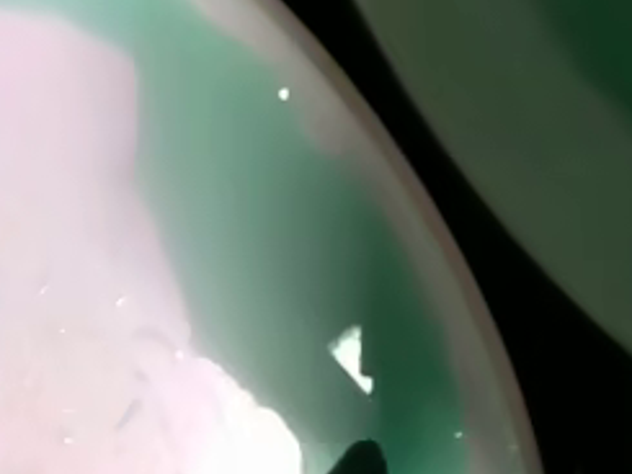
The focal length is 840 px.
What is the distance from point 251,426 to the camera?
0.10 m

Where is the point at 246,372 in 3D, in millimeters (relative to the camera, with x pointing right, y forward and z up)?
(-8, 102, -16)

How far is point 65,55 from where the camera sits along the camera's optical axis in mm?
97

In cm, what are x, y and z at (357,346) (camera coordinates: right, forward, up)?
(0.5, 9.4, -1.2)

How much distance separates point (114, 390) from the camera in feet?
0.36

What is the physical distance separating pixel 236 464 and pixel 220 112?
0.144 feet

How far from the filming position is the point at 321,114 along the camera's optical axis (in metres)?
0.09

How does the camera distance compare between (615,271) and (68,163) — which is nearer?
(615,271)

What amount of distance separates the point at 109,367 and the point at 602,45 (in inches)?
2.78

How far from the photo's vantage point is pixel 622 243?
79mm

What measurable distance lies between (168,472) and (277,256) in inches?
1.37

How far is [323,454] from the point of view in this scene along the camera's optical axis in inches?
3.96

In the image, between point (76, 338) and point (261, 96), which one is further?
point (76, 338)

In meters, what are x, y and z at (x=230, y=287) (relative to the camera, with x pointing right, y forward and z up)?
(-0.009, 0.099, -0.006)

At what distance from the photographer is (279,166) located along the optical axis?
9.1 centimetres

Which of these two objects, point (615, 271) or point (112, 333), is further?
point (112, 333)

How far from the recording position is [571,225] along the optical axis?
7.9 cm

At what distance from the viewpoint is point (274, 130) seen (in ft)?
0.29

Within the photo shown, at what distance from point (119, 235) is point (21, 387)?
0.03 meters
